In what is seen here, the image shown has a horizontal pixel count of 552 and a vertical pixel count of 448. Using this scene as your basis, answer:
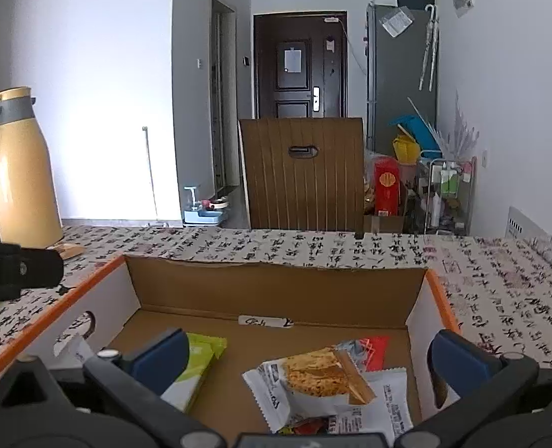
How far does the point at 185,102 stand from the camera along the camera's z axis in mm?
2859

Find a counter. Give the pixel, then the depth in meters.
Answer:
(513, 297), 0.390 meters

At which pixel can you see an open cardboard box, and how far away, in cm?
[280,284], 36.4 cm

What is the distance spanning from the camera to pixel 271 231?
0.647 meters

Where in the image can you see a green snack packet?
(199, 359)

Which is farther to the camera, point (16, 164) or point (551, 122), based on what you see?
point (551, 122)

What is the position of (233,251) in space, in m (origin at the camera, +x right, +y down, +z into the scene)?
(-0.065, 0.041, 0.575)

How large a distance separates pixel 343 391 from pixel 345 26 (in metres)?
4.761

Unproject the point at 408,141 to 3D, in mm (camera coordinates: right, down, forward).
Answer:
(946, -605, 2541)

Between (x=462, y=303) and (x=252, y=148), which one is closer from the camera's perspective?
(x=462, y=303)

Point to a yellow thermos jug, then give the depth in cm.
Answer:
[20, 173], 56.2 cm

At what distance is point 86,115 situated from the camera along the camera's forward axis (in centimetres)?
275.7

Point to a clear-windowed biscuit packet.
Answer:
[316, 377]

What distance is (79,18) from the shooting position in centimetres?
249.4

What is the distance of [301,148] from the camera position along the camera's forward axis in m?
1.150

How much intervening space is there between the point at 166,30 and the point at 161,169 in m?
1.071

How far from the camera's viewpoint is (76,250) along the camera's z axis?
58.4cm

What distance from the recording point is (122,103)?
267.7 cm

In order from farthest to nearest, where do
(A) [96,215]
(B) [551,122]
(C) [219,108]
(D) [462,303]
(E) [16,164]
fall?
(C) [219,108], (A) [96,215], (B) [551,122], (E) [16,164], (D) [462,303]

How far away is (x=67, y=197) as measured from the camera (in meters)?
3.046

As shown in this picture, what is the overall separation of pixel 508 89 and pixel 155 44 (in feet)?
7.756

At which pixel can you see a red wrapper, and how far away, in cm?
[373,349], 27.6 cm

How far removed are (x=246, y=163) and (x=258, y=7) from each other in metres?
4.018
